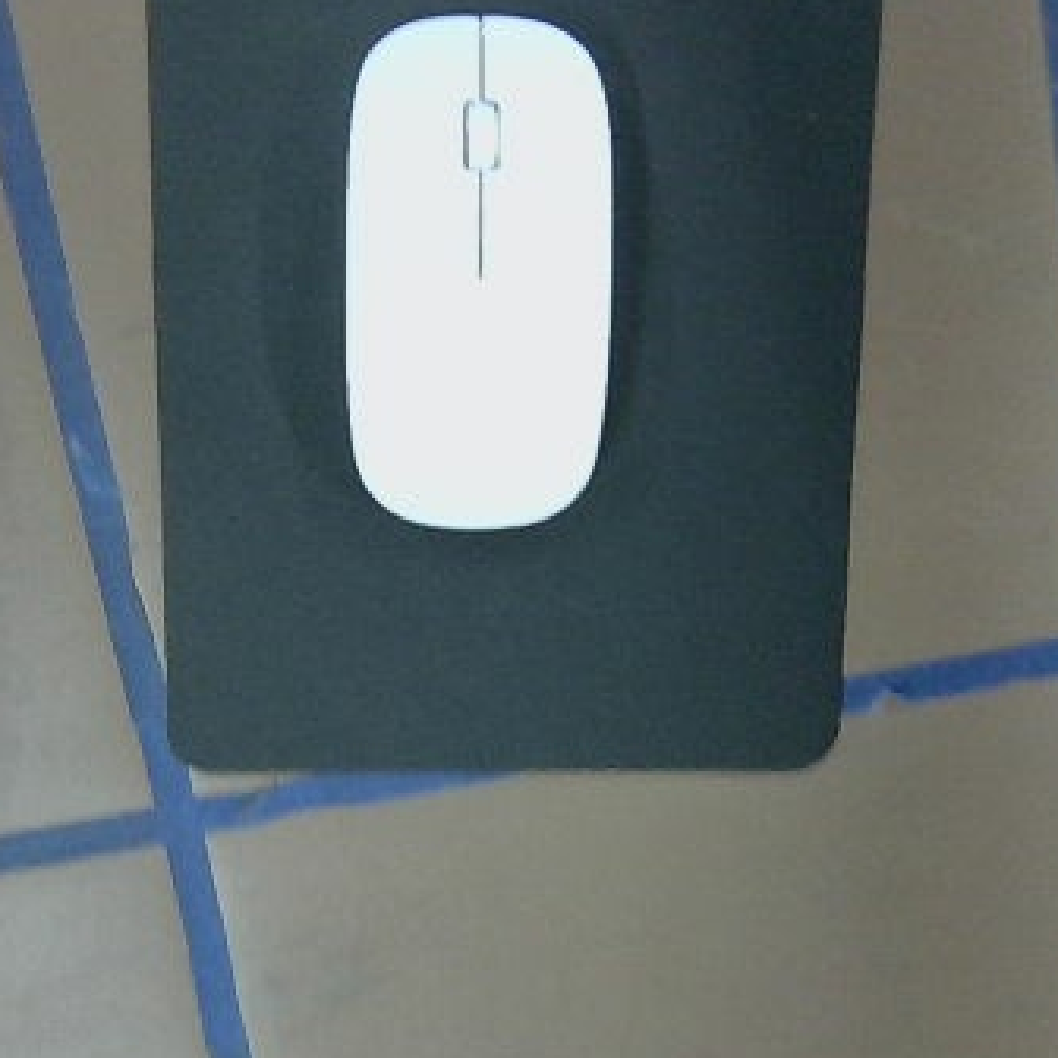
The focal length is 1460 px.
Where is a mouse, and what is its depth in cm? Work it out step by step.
Position in the image: (483, 121)
Opposite edges: (478, 14), (478, 530)
Size in pixels = 530 - 14 = 516 px
Actual size ~ 11.2 cm
Distance = focal length * actual size / size in pixels = 1460 * 11.2 / 516 = 31.7 cm
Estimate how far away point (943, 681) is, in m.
0.358
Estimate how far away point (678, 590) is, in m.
0.351
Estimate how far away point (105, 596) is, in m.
0.348
